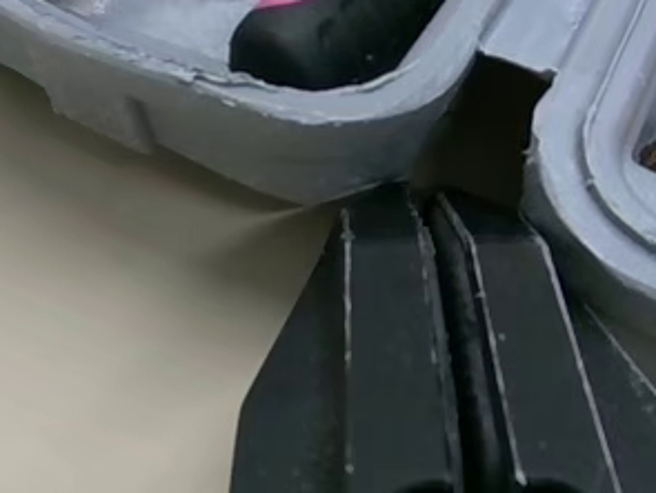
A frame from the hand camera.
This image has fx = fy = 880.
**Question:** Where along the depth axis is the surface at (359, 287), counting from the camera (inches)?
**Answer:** Around 2.7 inches.

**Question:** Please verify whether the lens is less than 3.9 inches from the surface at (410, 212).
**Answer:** Yep.

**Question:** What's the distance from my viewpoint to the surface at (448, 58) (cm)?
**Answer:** Around 8.0 centimetres.

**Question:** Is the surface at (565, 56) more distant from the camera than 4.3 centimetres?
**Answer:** Yep.

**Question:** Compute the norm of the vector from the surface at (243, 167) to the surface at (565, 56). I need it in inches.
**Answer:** Around 1.3 inches.

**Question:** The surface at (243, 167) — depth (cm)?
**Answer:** Around 8.7 centimetres.

